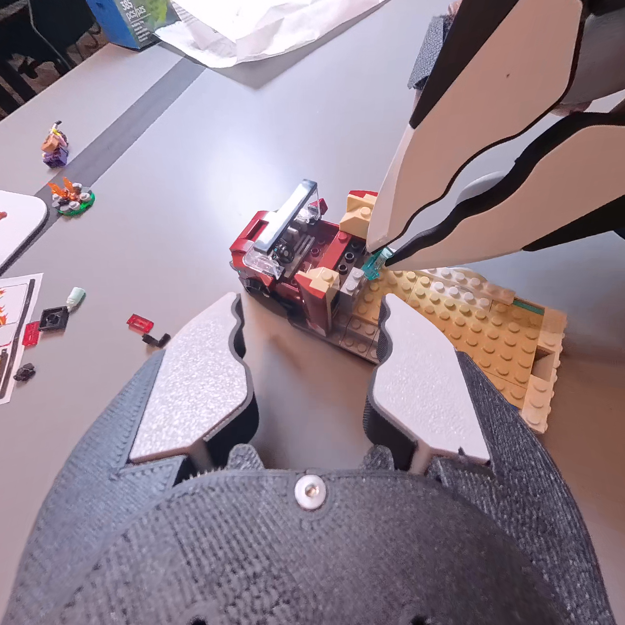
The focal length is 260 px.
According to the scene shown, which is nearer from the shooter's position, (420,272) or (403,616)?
(403,616)

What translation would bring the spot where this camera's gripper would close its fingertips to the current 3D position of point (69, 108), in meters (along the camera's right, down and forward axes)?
(-0.284, -0.229, 0.163)

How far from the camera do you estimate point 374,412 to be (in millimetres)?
71

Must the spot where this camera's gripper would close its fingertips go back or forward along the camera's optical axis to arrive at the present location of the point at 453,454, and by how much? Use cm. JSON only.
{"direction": "back", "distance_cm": 8.4}

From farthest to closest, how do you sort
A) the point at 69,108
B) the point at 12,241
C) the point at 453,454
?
the point at 69,108, the point at 12,241, the point at 453,454

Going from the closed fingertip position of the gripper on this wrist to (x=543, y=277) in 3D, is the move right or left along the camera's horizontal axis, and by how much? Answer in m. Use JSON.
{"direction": "right", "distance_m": 0.147}

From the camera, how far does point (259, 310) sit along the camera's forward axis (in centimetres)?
17.4

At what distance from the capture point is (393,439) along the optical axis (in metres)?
0.068

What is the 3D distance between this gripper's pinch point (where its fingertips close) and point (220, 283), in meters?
0.079

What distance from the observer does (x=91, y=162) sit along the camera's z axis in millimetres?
259

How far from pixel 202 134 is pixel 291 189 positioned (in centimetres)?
12.8

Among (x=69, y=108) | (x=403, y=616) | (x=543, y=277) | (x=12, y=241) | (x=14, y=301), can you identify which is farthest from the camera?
(x=69, y=108)

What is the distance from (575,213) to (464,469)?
94mm

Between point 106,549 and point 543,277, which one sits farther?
point 543,277

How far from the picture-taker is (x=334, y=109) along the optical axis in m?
0.263

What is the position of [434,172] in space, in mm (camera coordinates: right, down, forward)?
(45, -51, 96)

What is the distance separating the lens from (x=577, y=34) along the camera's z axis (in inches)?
2.62

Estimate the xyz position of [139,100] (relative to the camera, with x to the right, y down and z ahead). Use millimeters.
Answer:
(-199, -245, 303)

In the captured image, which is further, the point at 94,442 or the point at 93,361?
the point at 93,361

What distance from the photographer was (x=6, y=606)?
0.120 metres

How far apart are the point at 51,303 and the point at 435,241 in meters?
0.256

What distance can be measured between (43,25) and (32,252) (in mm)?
1996

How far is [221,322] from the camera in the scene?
103mm

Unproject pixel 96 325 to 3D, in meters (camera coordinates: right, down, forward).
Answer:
(-0.148, 0.009, 0.180)

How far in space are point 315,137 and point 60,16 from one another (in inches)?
80.98

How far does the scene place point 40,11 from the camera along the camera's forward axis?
1.262m

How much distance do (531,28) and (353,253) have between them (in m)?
0.090
